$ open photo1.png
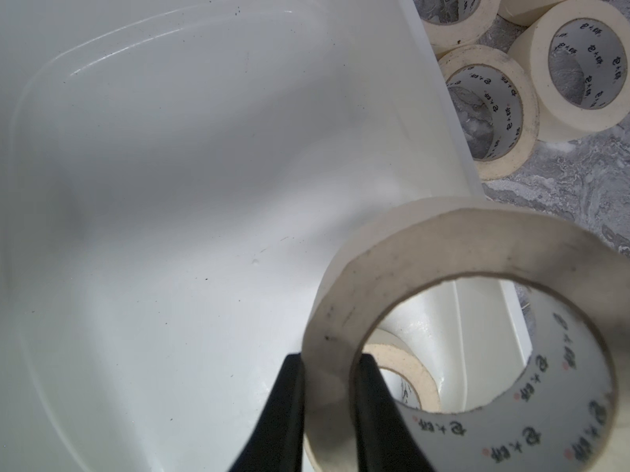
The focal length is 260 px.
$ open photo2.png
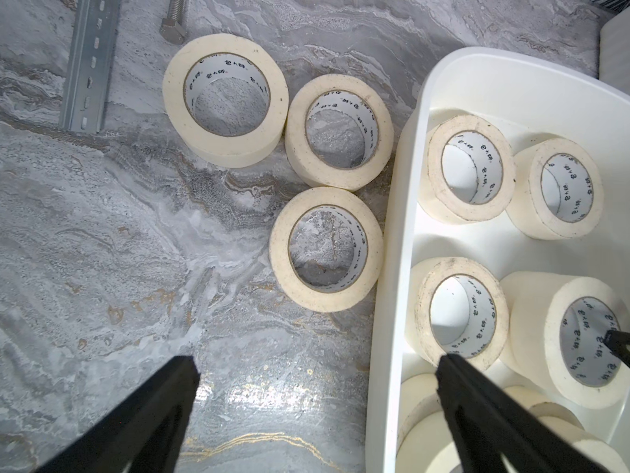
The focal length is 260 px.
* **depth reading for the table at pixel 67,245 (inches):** 9.7
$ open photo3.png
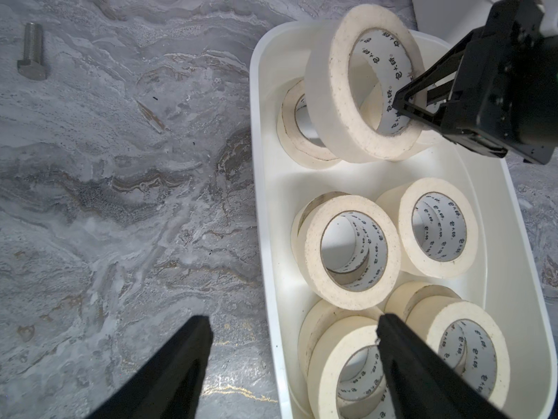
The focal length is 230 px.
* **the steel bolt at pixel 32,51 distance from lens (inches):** 11.1
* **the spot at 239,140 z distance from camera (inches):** 12.7
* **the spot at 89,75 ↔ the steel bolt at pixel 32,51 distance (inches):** 2.1
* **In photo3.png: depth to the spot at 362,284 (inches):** 10.3
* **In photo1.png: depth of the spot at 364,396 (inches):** 3.1
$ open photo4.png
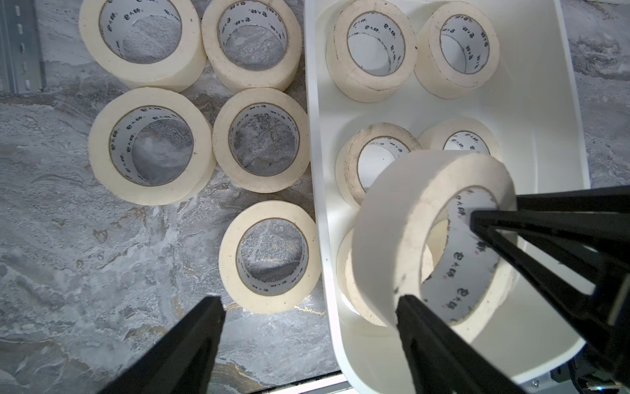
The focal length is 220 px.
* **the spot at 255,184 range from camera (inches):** 9.7
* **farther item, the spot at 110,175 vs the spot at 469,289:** spot at 110,175
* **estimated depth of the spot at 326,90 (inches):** 11.9
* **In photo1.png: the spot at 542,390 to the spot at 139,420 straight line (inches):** 11.4
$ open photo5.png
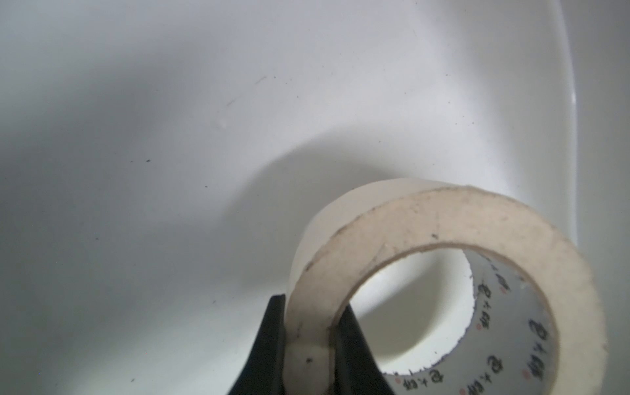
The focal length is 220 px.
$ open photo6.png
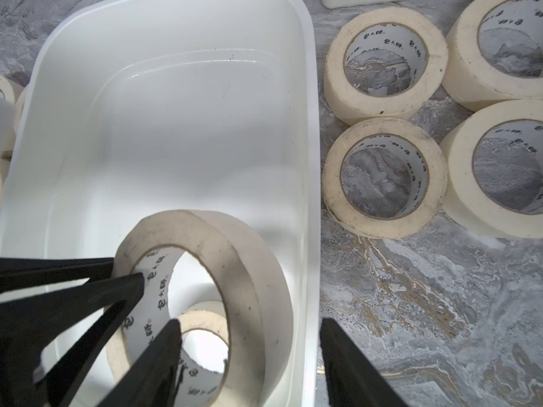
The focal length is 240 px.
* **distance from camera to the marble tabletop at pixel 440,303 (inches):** 10.2
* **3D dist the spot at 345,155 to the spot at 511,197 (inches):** 6.7
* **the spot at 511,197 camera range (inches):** 10.4
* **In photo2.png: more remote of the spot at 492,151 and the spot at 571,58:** spot at 571,58
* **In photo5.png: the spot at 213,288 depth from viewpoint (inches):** 4.9
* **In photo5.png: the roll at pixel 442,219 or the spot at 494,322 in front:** roll at pixel 442,219
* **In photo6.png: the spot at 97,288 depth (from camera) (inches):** 4.5
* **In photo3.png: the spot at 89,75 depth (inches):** 11.9
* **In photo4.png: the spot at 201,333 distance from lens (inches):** 3.0
